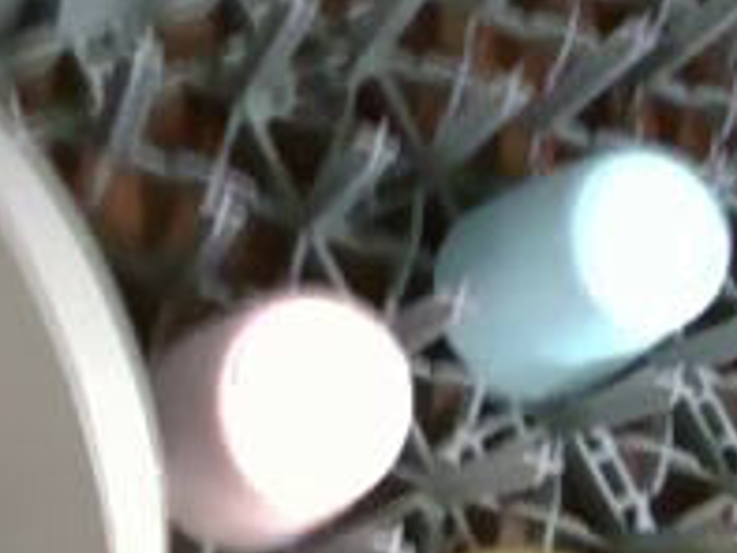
How much distance separates the camera from the spot at x=248, y=495? [cm]

33.3 centimeters

How much distance separates the camera from the spot at x=226, y=364? [cm]

32.3 centimeters

How much distance separates the camera from the spot at x=256, y=125? [cm]

44.4 centimeters

How much distance separates the camera from the spot at x=80, y=465? [cm]

22.3 centimeters

How much distance separates the camera from the spot at x=645, y=136? [cm]

50.9 centimeters

How much distance separates the camera from the spot at x=181, y=46? [cm]

45.0 centimeters

What's the depth of the spot at x=417, y=532 in this frame? [cm]

42.9 centimeters

